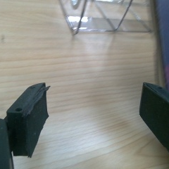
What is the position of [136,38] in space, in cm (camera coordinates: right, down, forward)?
(9.0, -8.0, 26.9)

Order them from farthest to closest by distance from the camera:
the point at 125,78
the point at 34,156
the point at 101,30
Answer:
the point at 101,30 → the point at 125,78 → the point at 34,156

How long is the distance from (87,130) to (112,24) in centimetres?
20.7

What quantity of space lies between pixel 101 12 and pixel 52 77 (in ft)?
0.644

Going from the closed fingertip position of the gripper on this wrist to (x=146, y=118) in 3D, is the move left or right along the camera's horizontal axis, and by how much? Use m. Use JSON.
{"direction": "right", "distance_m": 0.034}

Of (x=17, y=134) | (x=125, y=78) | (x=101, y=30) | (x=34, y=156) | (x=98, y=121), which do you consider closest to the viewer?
(x=17, y=134)

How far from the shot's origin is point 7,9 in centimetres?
22.9

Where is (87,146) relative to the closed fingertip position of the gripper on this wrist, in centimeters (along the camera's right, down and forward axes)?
(-0.2, 5.0, 2.5)

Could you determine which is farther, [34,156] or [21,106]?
[34,156]

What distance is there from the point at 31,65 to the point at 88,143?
0.107 meters

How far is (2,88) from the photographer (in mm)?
149

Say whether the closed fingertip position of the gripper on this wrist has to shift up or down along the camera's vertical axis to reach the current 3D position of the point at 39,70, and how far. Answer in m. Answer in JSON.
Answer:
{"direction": "up", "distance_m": 0.022}

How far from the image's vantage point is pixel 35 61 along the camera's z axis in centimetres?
18.0

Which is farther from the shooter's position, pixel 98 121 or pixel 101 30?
pixel 101 30

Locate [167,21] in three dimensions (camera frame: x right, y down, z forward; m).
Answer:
(0.066, -0.050, 0.123)

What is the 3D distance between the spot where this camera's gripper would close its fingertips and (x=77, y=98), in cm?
5.4

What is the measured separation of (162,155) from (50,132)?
11.1cm

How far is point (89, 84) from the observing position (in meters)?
0.181

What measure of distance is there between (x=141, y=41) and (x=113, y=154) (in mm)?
202

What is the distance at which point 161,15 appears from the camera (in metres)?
0.124

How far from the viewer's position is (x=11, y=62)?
0.557 feet

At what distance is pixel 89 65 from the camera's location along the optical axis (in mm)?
200

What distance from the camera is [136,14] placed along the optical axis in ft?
1.089

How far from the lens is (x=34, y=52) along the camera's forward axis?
188 mm

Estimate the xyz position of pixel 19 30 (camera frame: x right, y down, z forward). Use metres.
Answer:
(-0.090, -0.075, 0.205)

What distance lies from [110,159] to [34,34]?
0.588 feet

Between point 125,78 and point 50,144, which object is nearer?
point 50,144
